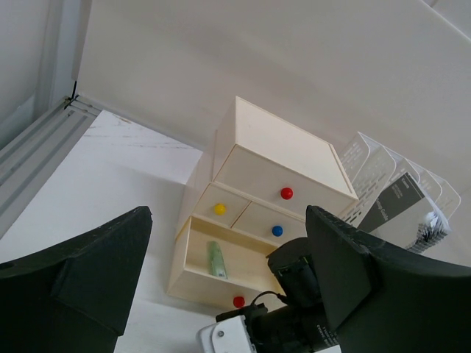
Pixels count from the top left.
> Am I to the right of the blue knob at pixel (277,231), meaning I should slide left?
no
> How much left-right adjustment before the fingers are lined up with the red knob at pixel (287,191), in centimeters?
Probably 8.3 cm to the right.
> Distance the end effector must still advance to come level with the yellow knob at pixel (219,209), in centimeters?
That'd be 17.6 cm.
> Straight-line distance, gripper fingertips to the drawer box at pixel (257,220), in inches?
13.8 in in a straight line.
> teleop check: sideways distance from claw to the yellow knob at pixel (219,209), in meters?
I'd say 0.022 m to the left.
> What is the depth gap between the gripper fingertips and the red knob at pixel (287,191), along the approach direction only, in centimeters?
Roughly 18.5 cm ahead of the tips.
